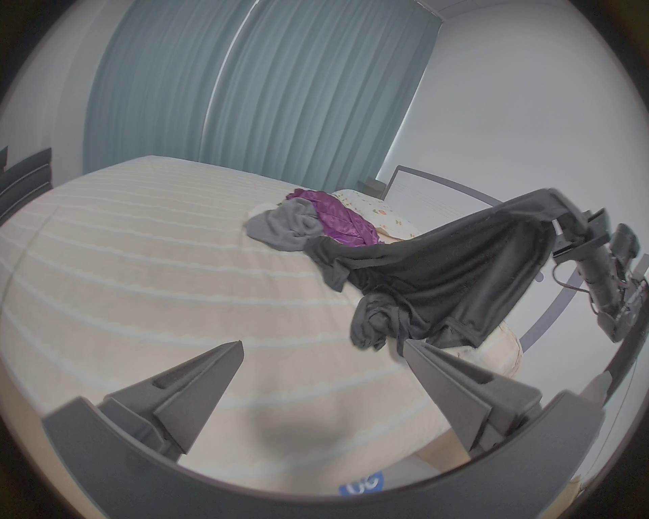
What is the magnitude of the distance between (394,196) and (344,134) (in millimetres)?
749

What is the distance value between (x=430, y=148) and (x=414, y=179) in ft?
0.933

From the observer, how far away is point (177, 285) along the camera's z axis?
0.238m

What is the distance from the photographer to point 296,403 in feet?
0.567

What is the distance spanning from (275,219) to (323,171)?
1343mm

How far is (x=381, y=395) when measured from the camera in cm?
21.0

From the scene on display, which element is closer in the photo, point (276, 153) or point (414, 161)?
point (414, 161)

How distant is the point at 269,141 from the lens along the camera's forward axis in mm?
1296

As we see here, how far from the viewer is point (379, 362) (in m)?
0.261

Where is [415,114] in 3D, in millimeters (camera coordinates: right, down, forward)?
(842, -1343, 1207)

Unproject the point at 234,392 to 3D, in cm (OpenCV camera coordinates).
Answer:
(-10.3, 15.3, 15.9)

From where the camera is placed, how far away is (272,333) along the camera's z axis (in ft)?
0.803

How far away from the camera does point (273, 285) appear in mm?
327

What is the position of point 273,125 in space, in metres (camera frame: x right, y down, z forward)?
(-0.426, -1.128, 1.225)

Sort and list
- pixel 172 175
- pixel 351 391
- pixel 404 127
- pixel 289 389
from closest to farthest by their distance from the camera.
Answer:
pixel 289 389, pixel 351 391, pixel 172 175, pixel 404 127

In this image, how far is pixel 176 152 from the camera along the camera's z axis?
110.4cm

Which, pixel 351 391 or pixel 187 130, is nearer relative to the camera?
pixel 351 391

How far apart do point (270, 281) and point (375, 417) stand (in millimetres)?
287

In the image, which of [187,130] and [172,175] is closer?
[172,175]

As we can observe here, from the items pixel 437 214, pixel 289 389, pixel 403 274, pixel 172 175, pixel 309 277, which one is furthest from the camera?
pixel 437 214

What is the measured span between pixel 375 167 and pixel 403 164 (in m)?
0.388

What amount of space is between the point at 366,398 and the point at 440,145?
4.867ft

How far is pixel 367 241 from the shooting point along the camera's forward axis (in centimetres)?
58.8
